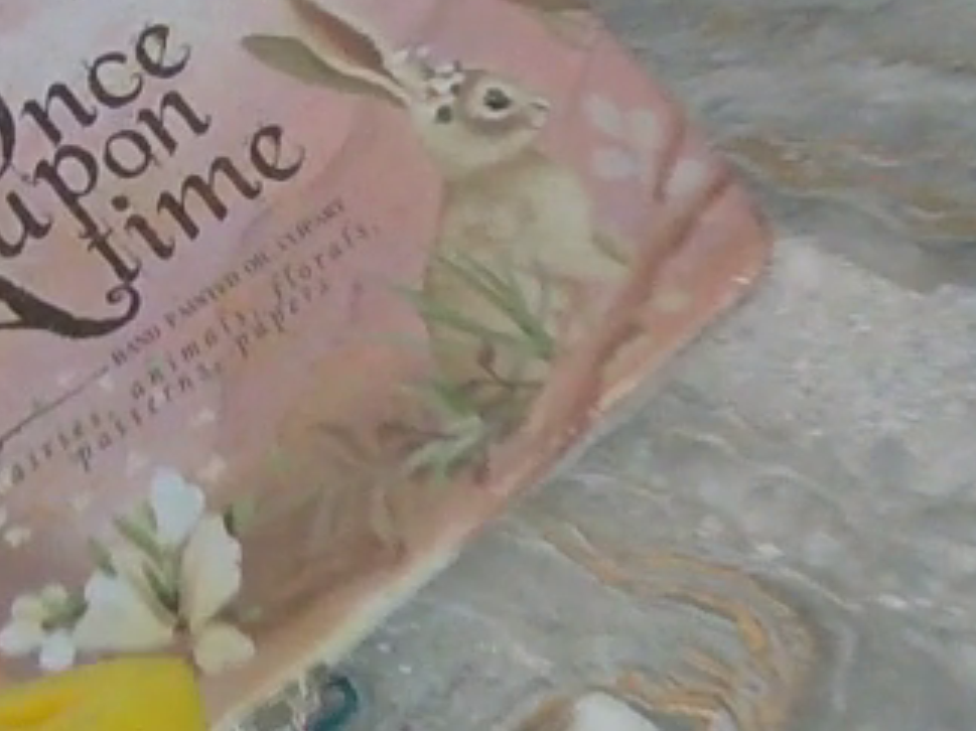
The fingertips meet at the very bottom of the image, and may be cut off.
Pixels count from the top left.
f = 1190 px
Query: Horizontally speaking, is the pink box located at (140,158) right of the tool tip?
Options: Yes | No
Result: No
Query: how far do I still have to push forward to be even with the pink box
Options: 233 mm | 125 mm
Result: 125 mm
